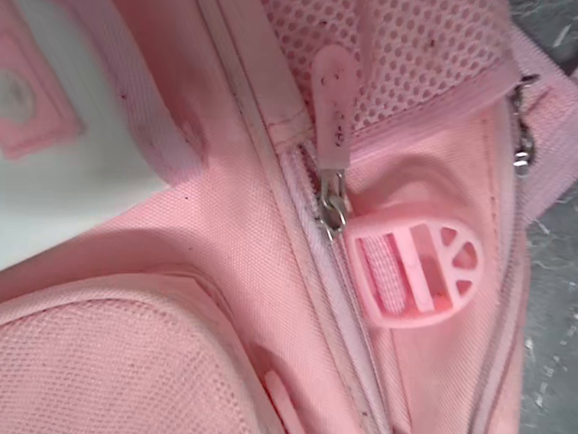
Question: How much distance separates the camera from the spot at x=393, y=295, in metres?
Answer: Depth: 0.145 metres.

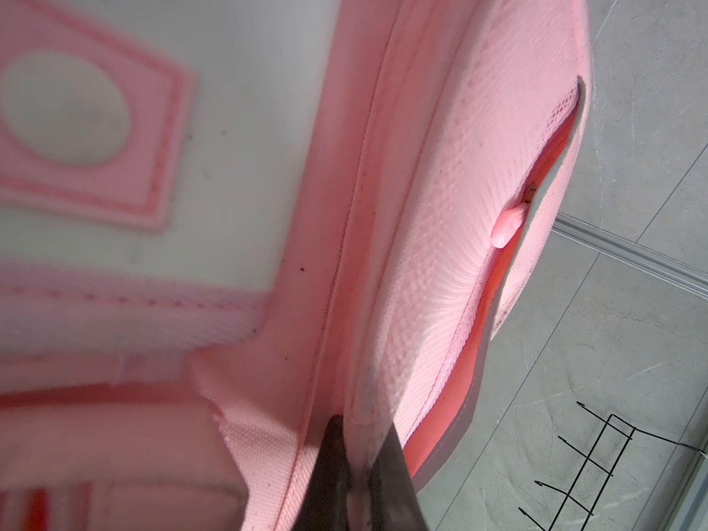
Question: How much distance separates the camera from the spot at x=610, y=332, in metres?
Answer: Depth: 0.697 metres.

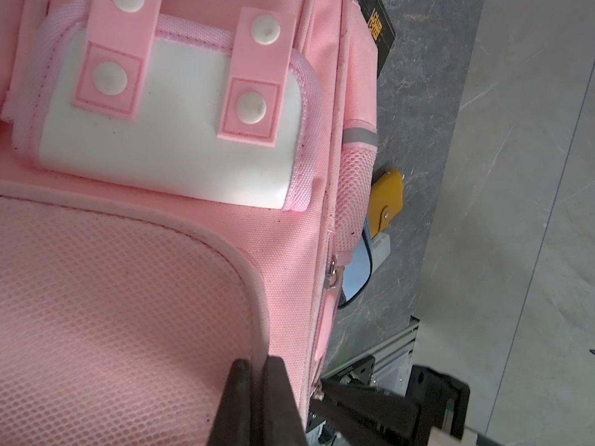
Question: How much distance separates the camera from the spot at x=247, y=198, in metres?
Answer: Depth: 0.131 metres.

